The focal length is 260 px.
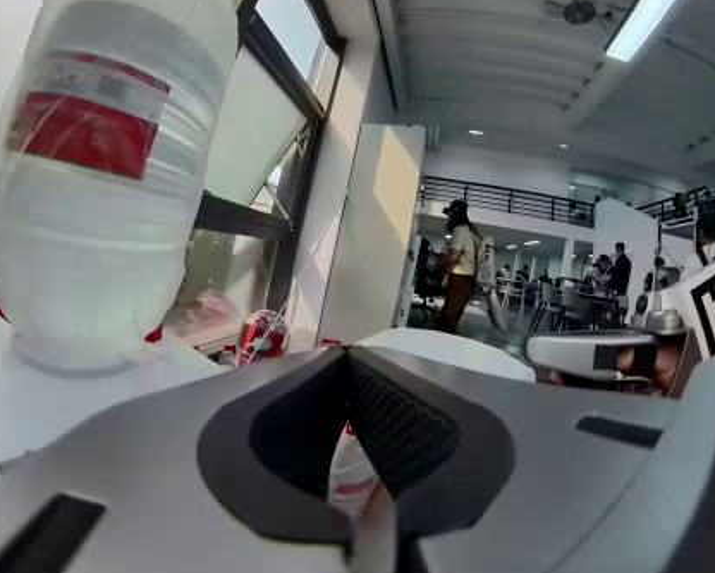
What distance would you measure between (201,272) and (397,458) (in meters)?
1.405

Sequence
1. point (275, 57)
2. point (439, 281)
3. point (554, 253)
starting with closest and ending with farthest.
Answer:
1. point (275, 57)
2. point (439, 281)
3. point (554, 253)

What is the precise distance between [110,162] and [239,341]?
1189mm

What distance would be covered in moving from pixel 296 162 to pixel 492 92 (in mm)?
2178

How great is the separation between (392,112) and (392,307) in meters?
2.011

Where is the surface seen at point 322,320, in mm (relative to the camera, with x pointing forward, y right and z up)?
(1576, -208, -208)

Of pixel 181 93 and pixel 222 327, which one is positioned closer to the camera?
pixel 181 93

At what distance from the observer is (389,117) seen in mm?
2149

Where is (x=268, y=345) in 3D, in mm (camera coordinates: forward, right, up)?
(1213, -410, -285)

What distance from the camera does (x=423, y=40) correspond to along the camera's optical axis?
59.23 inches

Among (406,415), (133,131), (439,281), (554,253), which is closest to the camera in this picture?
(406,415)

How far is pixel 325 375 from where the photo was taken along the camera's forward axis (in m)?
0.105

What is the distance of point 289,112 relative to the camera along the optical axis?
124.0 centimetres

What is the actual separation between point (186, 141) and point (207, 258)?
1.183 metres

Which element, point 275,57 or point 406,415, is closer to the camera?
point 406,415

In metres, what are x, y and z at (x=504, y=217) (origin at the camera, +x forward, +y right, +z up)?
(4.037, 2.522, 1.070)

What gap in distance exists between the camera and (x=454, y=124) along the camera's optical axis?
7.840 feet

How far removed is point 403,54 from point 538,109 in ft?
5.299

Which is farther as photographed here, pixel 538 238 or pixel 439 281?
pixel 538 238

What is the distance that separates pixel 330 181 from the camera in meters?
1.460

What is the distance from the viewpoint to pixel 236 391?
2.99 inches

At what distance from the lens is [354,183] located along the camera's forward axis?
143.9cm

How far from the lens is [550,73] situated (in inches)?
59.03
